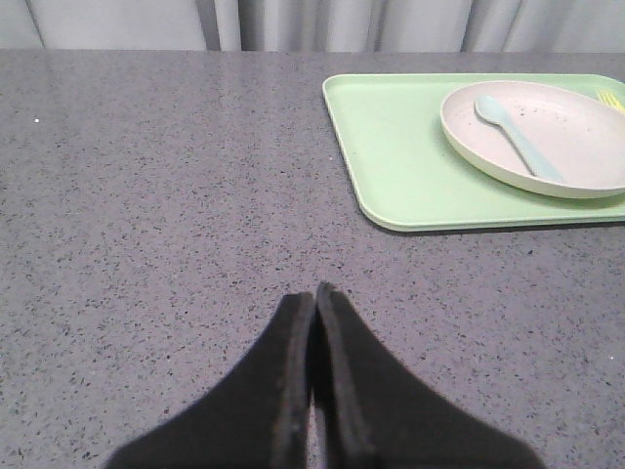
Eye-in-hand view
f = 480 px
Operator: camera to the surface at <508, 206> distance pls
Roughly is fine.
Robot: I'd estimate 40 centimetres.
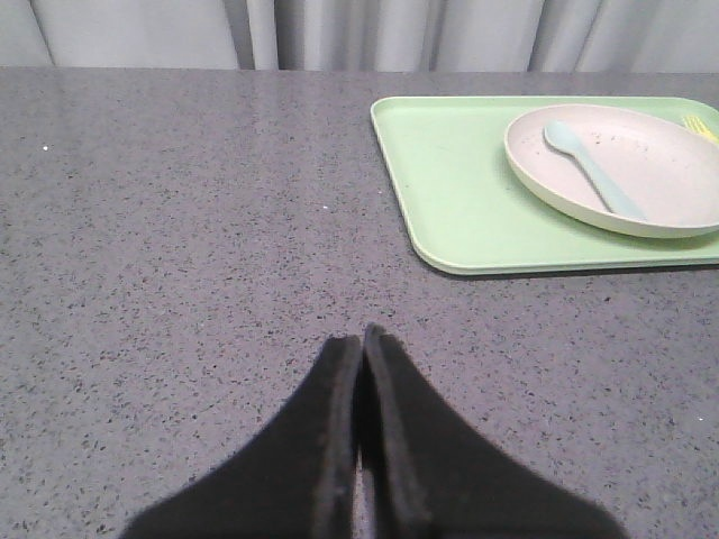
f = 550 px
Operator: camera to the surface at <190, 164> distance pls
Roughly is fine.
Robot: I'd estimate 47 centimetres.
